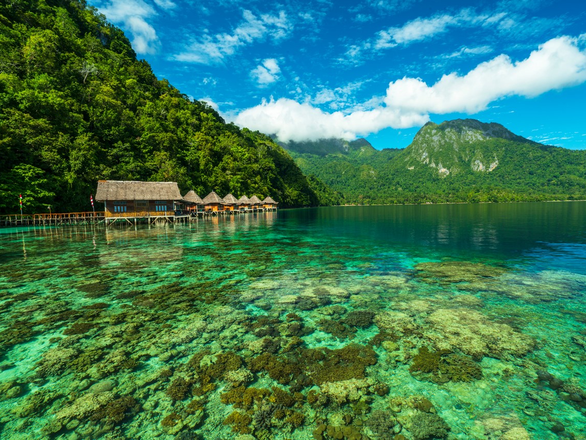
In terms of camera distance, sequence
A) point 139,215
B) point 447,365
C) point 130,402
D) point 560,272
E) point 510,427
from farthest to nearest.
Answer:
1. point 139,215
2. point 560,272
3. point 447,365
4. point 130,402
5. point 510,427

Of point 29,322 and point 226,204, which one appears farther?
point 226,204

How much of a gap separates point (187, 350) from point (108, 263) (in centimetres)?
1093

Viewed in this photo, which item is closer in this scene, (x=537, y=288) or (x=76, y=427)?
(x=76, y=427)

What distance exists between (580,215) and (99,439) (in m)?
63.7

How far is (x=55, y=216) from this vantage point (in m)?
34.9

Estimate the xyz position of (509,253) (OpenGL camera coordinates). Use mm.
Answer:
(12998, -2013, -14954)

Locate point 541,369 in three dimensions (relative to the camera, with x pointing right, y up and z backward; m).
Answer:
(4.51, -2.71, -4.50)

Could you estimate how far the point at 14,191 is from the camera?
30459mm

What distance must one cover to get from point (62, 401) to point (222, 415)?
2542 mm

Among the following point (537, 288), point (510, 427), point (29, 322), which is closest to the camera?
point (510, 427)

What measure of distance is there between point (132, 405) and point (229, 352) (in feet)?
5.84

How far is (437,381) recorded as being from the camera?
430 centimetres

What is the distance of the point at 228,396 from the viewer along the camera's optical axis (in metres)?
4.09

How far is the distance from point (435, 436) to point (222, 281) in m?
8.71

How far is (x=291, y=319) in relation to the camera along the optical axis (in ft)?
22.6

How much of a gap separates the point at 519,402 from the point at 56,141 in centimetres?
4917

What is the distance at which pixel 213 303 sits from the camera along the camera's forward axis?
817 cm

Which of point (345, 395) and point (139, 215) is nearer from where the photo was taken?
point (345, 395)

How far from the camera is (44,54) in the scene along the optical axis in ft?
151

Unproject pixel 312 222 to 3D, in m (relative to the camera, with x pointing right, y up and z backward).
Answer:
(3.29, -0.45, -42.06)

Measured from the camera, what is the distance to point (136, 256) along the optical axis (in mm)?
15493

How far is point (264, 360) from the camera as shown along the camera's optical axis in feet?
16.4
